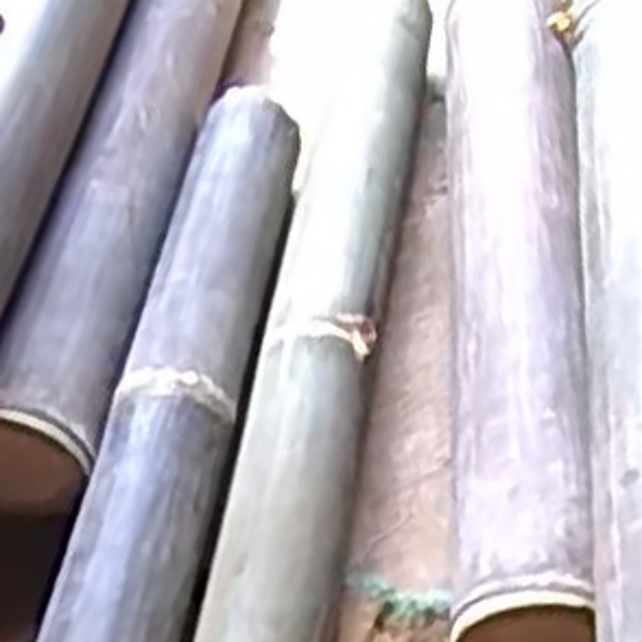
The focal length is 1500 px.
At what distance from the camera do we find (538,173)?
2.647ft

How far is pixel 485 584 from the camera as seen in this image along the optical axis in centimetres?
63.0

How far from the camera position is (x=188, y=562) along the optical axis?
662mm

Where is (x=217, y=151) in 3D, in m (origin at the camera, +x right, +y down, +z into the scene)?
(-0.059, -0.096, 0.858)

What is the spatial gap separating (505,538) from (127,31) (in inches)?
16.26

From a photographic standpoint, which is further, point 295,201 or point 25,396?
point 295,201

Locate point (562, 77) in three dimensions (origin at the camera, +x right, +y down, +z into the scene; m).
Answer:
(0.138, -0.139, 0.865)

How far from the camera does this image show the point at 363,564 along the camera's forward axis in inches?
28.22

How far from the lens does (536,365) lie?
2.329 feet

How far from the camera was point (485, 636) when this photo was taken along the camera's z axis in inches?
24.66

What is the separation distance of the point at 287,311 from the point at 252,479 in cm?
10.9

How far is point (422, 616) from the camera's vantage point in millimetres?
687

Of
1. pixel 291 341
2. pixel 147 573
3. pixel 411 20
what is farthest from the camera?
pixel 411 20

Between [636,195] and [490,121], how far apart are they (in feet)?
0.439

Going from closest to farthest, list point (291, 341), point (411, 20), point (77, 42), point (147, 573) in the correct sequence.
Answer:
point (147, 573), point (291, 341), point (77, 42), point (411, 20)

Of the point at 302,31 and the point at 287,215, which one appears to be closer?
the point at 287,215

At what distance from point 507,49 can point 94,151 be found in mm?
259

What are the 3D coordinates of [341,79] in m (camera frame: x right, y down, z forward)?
(0.013, -0.151, 0.947)

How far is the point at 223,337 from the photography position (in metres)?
0.754

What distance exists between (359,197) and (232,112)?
109mm

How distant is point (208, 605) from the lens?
644 mm

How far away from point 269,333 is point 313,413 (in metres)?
0.072

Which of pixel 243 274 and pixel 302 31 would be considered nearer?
pixel 243 274
